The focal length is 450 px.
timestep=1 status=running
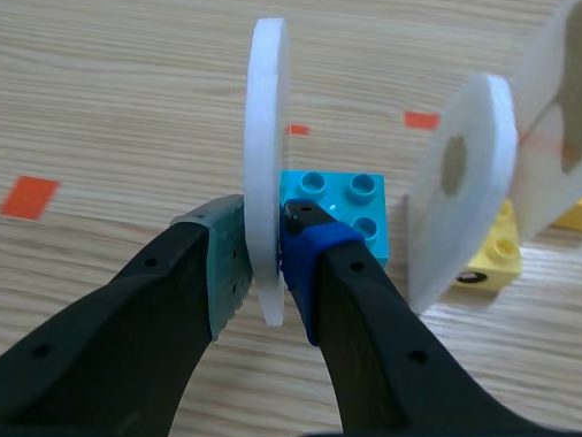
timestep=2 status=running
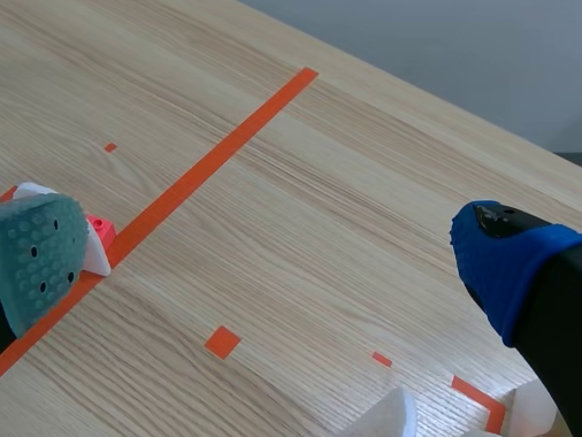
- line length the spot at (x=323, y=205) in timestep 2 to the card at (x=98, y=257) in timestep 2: 19.5 cm.
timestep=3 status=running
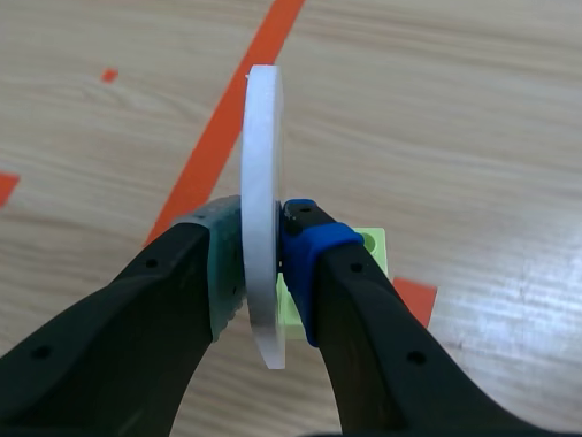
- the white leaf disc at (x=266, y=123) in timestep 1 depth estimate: 9.4 cm.
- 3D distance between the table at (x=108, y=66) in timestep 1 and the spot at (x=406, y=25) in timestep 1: 16.7 cm.
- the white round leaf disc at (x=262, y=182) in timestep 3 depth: 9.2 cm.
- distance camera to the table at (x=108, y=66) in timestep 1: 23.6 cm.
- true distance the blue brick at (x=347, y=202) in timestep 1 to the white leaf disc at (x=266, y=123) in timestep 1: 7.6 cm.
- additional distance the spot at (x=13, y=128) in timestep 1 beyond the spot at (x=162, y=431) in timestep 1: 12.8 cm.
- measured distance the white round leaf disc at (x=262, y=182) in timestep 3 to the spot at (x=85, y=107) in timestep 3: 20.9 cm.
